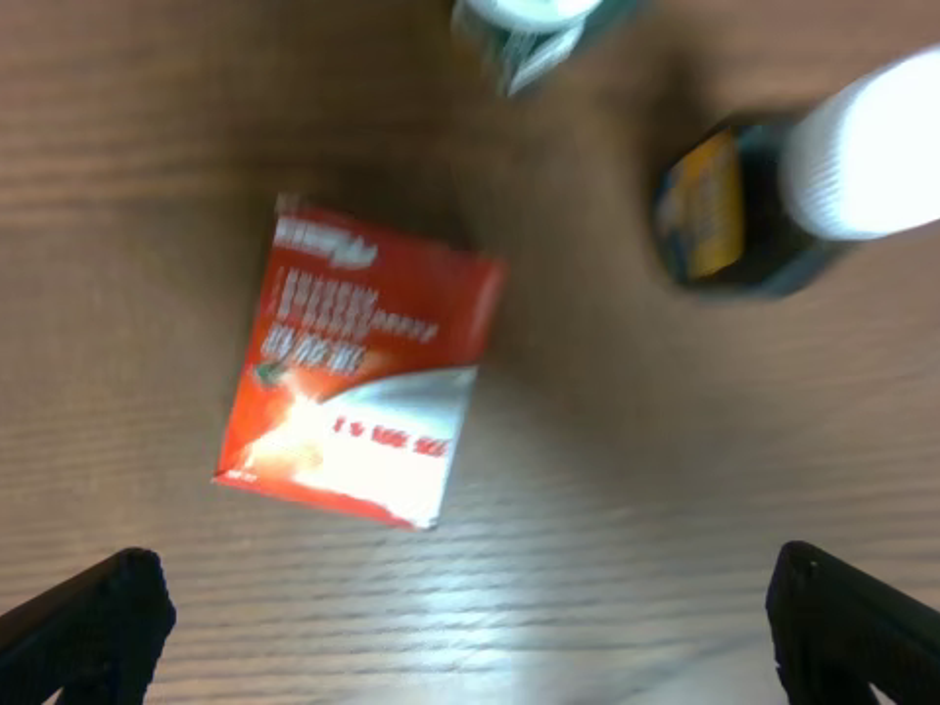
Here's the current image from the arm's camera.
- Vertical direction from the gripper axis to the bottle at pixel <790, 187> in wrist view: up
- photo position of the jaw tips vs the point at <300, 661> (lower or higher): higher
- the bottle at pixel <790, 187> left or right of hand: right
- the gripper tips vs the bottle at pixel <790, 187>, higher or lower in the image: lower
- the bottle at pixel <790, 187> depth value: 13.7 cm
